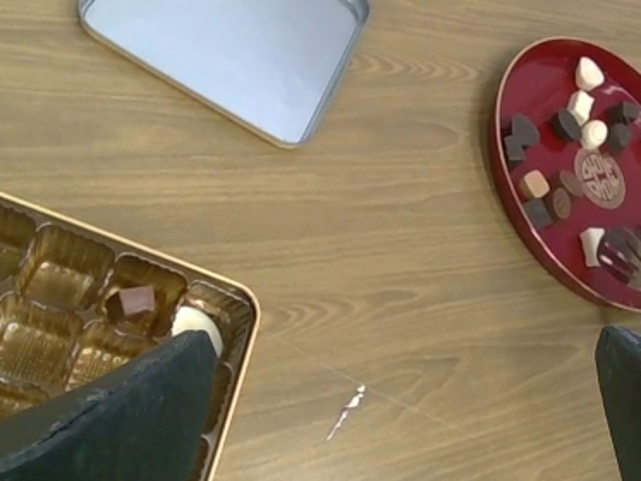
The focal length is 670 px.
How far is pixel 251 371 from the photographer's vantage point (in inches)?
17.92

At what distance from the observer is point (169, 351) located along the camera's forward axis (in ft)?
0.43

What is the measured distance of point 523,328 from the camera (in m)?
0.56

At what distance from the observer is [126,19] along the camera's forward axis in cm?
51.1

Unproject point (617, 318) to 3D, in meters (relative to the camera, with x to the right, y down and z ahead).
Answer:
(0.285, 0.075, 0.611)

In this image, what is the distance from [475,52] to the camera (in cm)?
65.3

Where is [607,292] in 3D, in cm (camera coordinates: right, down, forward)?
(27.2, 4.9, 60.5)

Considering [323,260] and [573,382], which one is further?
[573,382]

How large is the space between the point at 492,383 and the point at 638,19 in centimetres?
54.6

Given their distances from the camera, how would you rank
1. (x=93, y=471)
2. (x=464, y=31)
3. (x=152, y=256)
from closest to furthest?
(x=93, y=471), (x=152, y=256), (x=464, y=31)

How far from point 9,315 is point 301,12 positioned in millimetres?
336

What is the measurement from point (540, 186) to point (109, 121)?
37.1cm

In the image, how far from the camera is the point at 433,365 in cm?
51.2

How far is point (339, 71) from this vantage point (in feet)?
1.87

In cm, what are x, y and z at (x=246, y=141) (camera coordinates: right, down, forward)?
(-5.3, -7.3, 51.4)

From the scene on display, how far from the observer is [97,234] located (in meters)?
0.39

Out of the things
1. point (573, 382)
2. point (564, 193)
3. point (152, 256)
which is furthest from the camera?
point (564, 193)

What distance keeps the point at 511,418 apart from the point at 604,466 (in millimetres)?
105

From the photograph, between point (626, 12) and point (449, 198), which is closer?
point (449, 198)

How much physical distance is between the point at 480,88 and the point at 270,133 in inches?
9.25

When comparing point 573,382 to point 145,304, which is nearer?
point 145,304

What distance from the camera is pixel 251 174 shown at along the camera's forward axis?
19.96 inches

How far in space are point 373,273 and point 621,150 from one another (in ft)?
1.12
